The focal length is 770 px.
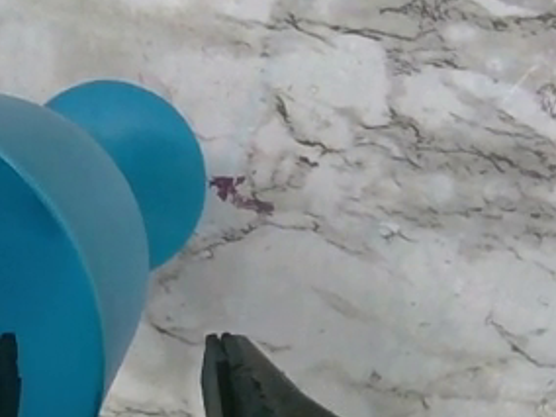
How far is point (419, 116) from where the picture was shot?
282 millimetres

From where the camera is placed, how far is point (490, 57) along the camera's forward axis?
0.279m

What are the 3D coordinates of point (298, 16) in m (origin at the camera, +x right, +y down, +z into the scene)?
(0.006, -0.067, 0.277)

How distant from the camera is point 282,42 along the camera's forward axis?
0.913ft

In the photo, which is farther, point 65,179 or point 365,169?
point 365,169

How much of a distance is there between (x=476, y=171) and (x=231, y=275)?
94 mm

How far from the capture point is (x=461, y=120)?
28.2 cm

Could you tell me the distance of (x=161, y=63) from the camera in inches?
11.02

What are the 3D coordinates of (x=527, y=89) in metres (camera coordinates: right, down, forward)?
(0.083, -0.040, 0.280)

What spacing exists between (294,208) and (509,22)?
0.095 meters

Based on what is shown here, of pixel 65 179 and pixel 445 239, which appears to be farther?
pixel 445 239

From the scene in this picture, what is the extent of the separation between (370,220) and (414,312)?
3.8cm

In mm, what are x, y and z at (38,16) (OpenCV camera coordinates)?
(-88, -71, 277)

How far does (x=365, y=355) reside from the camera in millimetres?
297

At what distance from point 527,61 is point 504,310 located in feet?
0.288

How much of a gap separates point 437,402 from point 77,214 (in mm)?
213

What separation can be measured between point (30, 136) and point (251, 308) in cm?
17.8

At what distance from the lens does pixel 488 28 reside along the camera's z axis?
0.277m

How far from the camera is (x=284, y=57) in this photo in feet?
0.916

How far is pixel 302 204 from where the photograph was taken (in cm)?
28.8

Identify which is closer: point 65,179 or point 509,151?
point 65,179
